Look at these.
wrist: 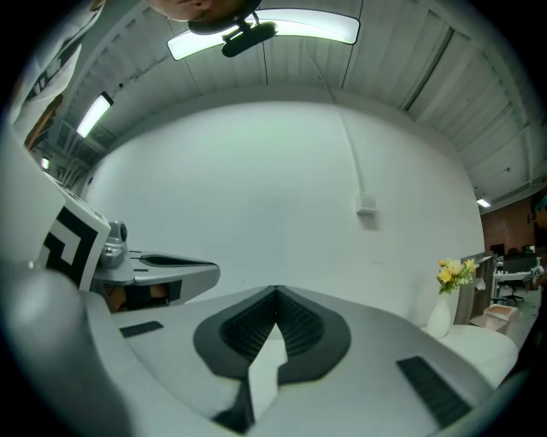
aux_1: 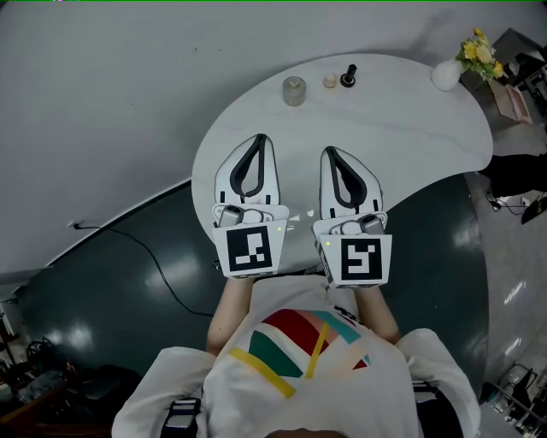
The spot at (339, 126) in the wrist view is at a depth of 26 inches.
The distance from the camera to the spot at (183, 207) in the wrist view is 23 inches.
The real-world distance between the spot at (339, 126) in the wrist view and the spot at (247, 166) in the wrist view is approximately 25 inches.
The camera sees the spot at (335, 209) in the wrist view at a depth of 21 inches.
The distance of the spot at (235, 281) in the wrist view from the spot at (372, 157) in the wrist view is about 37 inches.
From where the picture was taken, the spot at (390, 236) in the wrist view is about 19 inches away.
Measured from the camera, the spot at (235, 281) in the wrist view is 19 inches away.
